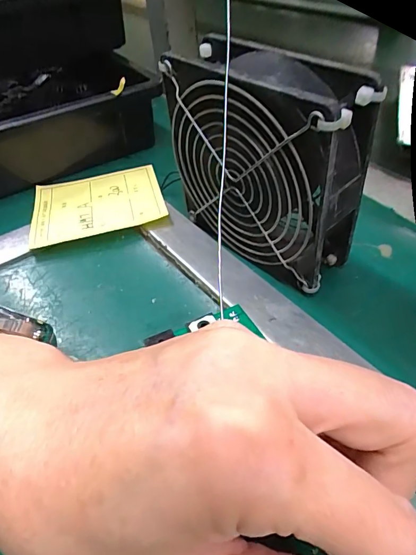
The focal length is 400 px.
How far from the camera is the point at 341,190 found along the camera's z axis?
8.07 inches

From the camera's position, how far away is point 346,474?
0.086 metres

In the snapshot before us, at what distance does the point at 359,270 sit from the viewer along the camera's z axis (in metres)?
0.260

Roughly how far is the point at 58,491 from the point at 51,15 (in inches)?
17.56

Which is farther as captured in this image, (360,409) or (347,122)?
(347,122)

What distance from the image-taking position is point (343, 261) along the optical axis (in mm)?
261

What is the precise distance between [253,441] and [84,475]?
4.0 centimetres

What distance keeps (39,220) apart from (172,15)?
347mm

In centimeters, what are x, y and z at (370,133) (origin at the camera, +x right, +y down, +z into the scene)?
(7.9, -6.9, 19.4)

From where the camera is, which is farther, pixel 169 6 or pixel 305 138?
pixel 169 6

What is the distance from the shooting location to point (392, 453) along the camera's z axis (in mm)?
98

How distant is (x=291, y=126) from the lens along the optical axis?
0.181m

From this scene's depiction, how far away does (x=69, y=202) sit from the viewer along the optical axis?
1.108 ft

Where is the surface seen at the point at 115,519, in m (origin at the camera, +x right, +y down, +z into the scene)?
(-0.019, 0.051, 0.085)

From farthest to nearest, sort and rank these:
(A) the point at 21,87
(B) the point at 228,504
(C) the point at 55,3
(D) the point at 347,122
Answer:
(A) the point at 21,87, (C) the point at 55,3, (D) the point at 347,122, (B) the point at 228,504

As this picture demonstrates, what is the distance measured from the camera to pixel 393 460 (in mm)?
99

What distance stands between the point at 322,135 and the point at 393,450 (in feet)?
0.420

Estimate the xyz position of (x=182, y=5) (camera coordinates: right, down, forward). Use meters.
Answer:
(-0.032, -0.338, 0.499)

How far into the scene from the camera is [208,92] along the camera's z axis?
0.211 meters

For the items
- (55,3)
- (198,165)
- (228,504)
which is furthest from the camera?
(55,3)

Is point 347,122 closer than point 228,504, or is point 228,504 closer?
point 228,504

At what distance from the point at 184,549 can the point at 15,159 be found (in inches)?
16.18

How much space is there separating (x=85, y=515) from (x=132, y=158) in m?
0.348
